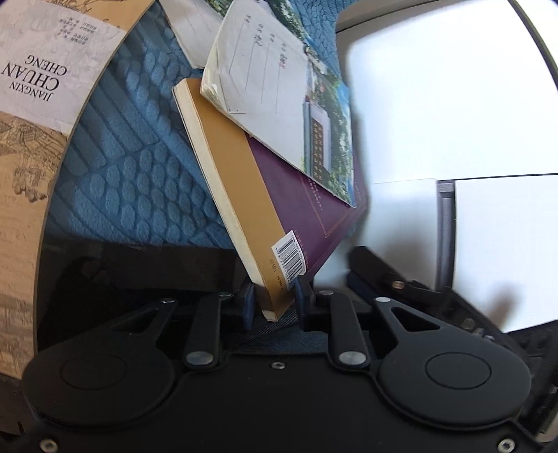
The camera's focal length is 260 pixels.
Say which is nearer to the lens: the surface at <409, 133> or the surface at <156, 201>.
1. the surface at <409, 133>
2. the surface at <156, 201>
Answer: 2
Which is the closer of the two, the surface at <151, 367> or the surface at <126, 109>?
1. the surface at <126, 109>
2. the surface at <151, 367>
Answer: 2
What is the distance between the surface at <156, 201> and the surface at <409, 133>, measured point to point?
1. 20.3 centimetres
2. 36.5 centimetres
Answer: 2
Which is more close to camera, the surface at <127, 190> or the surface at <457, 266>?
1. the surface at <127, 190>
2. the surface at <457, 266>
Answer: 1
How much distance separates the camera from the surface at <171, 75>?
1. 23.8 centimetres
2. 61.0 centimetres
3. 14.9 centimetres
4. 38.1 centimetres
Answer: 3
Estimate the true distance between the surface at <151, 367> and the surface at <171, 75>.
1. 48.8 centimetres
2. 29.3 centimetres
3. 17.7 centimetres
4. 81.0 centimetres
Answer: 3
